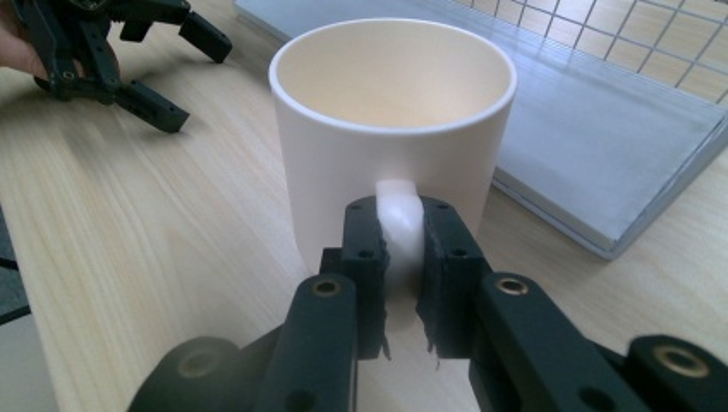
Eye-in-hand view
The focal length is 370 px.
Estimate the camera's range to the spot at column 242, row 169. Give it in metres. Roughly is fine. I'd say 0.24m.
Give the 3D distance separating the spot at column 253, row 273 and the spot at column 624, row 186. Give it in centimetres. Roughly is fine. I'd say 20cm.
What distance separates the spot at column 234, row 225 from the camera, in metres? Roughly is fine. Depth: 0.21m.
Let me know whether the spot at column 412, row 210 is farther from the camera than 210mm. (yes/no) No.
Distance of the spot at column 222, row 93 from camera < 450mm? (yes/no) Yes.
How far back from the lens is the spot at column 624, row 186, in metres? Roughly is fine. Close to 0.20m.
